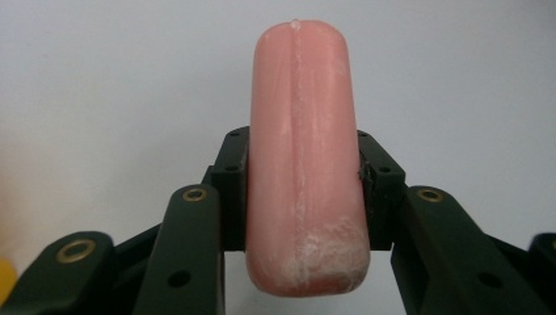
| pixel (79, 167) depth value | 6.6 in |
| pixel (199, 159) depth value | 7.0 in |
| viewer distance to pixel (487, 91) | 8.8 in |
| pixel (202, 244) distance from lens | 2.3 in |
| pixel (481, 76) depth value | 9.0 in |
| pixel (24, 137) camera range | 6.8 in |
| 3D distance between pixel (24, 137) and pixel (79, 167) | 1.6 in |
